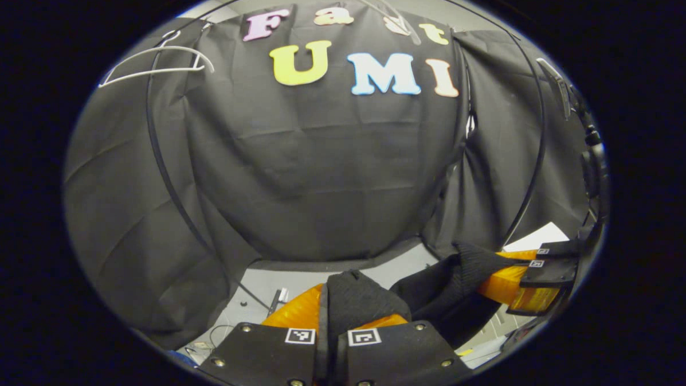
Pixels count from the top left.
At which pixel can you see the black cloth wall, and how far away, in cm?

(323,172), 90 cm

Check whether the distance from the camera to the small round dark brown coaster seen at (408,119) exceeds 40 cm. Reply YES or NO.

I can't see the small round dark brown coaster here.

